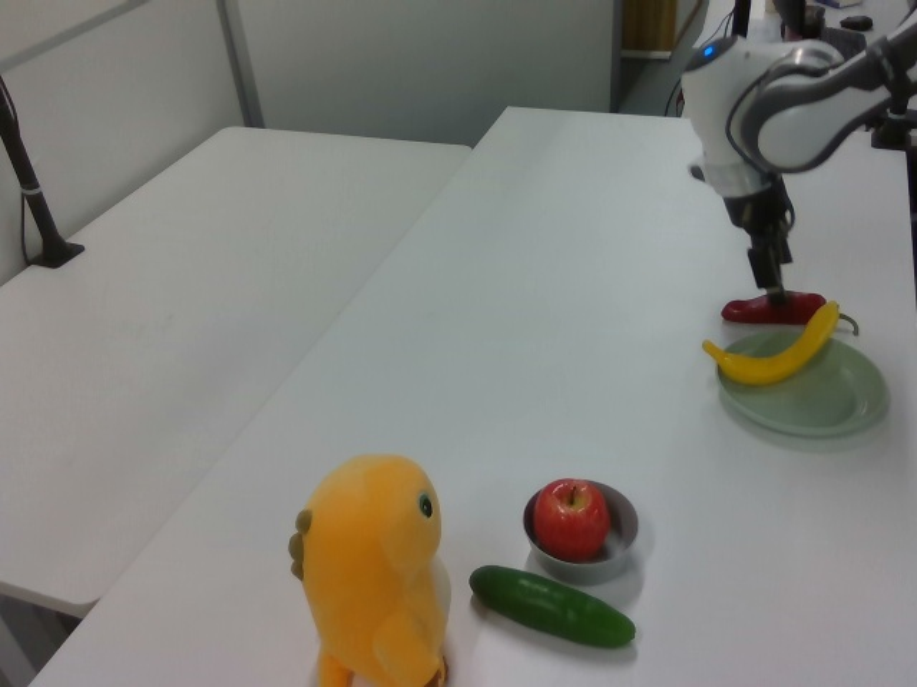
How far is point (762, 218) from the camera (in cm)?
109.9
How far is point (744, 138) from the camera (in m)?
0.97
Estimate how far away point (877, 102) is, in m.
0.88
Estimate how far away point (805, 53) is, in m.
0.97
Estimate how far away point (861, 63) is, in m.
0.87
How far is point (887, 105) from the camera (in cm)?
88.1
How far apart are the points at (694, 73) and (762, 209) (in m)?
0.20
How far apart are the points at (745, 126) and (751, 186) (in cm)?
13.2
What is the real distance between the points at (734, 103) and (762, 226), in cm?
17.3
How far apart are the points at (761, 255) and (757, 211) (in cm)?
5.6
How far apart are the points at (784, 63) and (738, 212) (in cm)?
19.9
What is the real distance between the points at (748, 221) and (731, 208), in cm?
2.7
